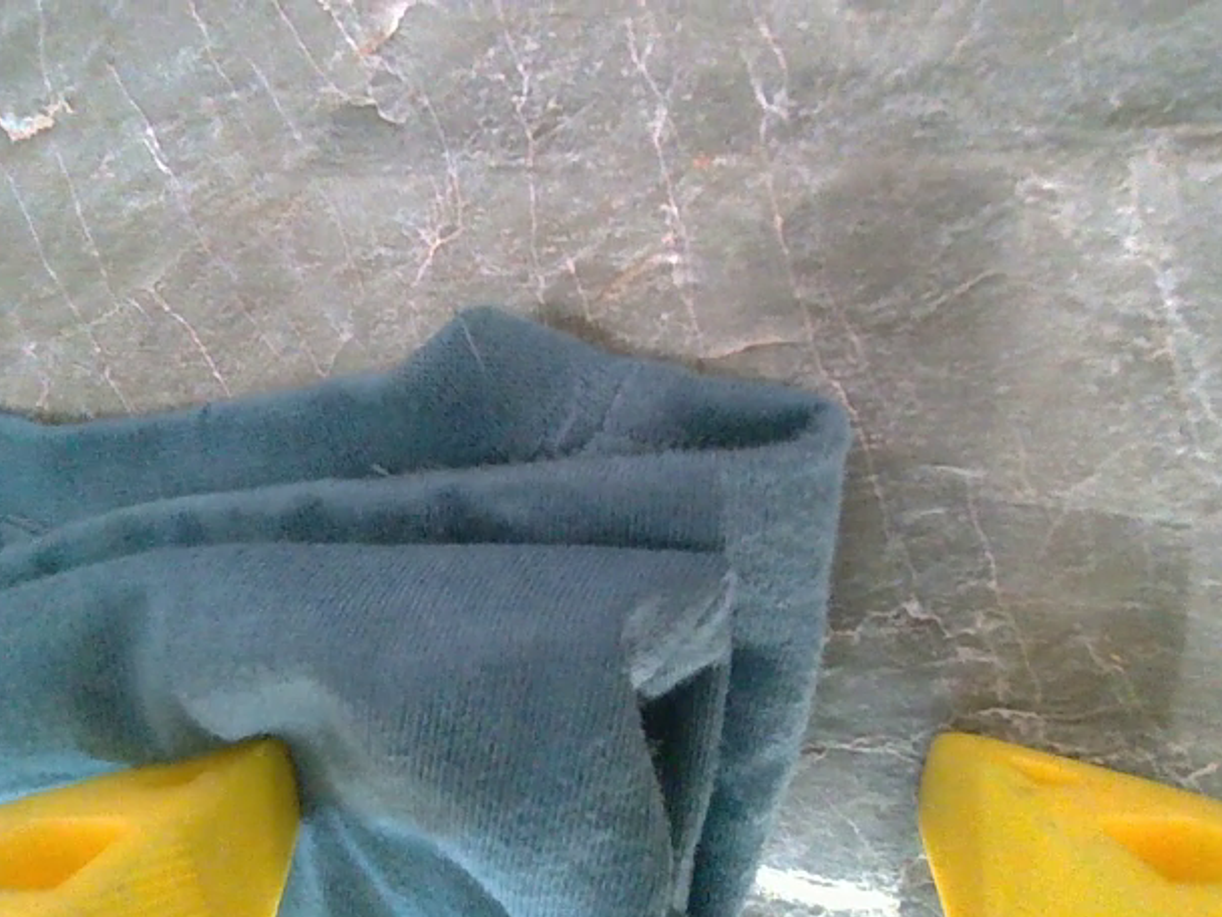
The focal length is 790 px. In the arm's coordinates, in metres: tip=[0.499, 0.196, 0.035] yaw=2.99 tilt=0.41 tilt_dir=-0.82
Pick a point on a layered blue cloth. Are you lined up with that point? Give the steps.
Layered blue cloth: pixel (455, 662)
Going straight down, the gripper lands at: (608, 771)
Gap right in the picture ≈ -0.009 m
Gap up in the picture ≈ 0.021 m
Picture right, in the arm's axes = (cos(yaw), sin(yaw)) = (cos(2.99), sin(2.99)) = (-0.989, 0.151)
Picture up, in the arm's axes = (-sin(yaw), cos(yaw)) = (-0.151, -0.989)
Move = gap right × picture right + gap up × picture up = -0.009 × (-0.989, 0.151) + 0.021 × (-0.151, -0.989) = (0.006, -0.022) m
Target = tip + move = (0.499, 0.196) + (0.006, -0.022) = (0.505, 0.174) m
Distance to move = √(0.006² + (-0.022)²) = 0.023 m
Lined up (within 0.02 m)? 0.023 ≥ 0.02, so no
